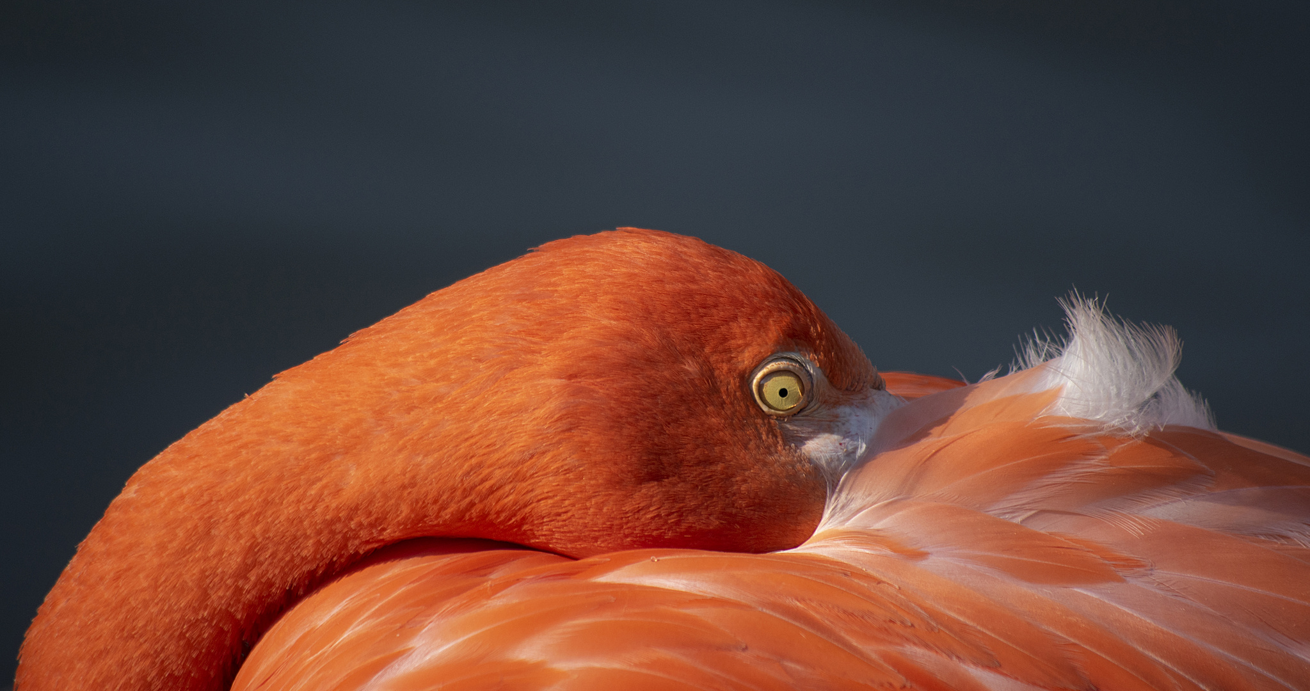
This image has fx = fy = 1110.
Q: Could you estimate how far the white fluffy feather at x=1113, y=372 is from the camera? I need it in centimeters. A rough figure will do. Format: JSON
A: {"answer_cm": 21}
